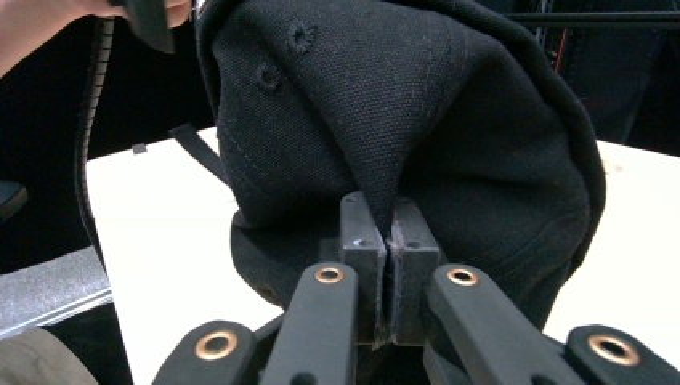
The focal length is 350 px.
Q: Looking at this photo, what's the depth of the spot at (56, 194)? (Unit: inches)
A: 42.0in
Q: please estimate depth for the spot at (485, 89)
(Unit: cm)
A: 9.6cm
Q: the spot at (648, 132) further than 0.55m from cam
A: yes
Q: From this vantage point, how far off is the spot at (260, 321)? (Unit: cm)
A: 25.7cm
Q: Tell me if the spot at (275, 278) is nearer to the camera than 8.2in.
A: yes
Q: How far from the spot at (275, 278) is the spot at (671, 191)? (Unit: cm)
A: 43.2cm
